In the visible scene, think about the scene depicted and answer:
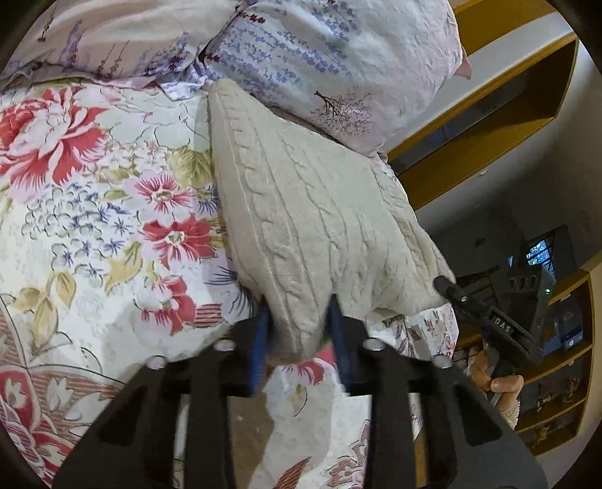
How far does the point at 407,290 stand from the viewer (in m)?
0.179

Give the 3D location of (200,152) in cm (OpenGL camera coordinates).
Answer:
(-7.8, 7.4, -16.0)

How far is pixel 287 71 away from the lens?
0.732ft

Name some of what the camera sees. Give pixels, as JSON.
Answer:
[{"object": "floral bedspread", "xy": [94, 211]}, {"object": "folded beige cable-knit sweater", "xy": [301, 211]}]

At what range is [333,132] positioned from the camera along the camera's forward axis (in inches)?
14.04

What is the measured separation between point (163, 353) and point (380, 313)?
19.3 centimetres

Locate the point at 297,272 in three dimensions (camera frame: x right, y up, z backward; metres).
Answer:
(-0.001, -0.012, -0.109)

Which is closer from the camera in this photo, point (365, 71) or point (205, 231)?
point (205, 231)

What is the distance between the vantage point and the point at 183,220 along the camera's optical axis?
12.9 cm

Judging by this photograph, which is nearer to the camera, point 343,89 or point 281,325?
point 281,325

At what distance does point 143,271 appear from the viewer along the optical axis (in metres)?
0.096

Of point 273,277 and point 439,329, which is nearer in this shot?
point 273,277

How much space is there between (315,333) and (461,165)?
1.749m

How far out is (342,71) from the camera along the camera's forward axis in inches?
9.44

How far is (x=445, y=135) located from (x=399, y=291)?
1641 mm

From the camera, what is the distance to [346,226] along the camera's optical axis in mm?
139

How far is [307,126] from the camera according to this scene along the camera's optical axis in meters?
0.337

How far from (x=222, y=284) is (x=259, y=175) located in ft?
0.215
